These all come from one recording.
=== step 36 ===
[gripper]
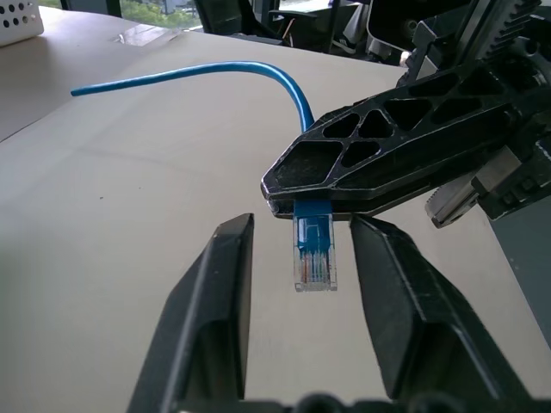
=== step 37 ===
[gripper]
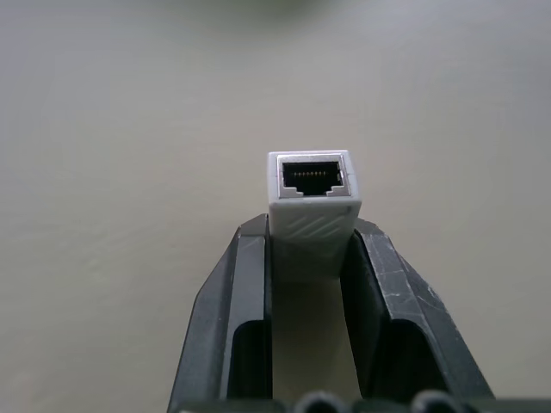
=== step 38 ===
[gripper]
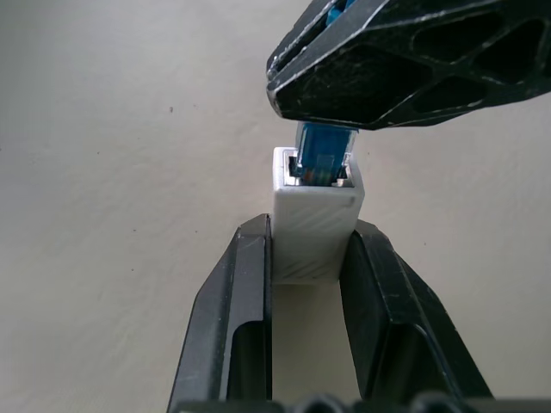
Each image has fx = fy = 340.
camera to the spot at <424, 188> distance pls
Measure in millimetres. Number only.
125
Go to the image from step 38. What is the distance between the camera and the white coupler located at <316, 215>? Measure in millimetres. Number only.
79
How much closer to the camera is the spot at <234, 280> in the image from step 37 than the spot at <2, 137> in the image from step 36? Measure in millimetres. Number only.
205
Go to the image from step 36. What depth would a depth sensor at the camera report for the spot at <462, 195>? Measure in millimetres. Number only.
121
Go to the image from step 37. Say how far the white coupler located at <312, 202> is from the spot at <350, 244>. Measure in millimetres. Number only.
16
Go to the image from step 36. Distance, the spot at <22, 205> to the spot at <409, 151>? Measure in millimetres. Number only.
235
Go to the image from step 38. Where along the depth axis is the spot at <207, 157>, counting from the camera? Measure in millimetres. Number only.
112
